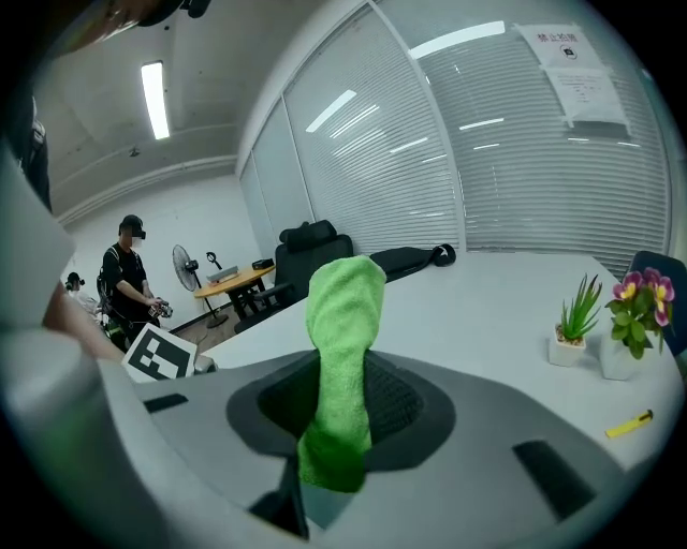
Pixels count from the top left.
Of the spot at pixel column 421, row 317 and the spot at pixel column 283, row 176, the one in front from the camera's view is the spot at pixel column 421, row 317.
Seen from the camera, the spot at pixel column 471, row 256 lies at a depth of 1.9 feet.
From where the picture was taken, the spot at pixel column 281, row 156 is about 4.4 feet away.
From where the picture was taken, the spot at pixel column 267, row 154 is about 5.0 feet away.
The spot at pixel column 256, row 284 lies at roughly 5.5 feet from the camera.
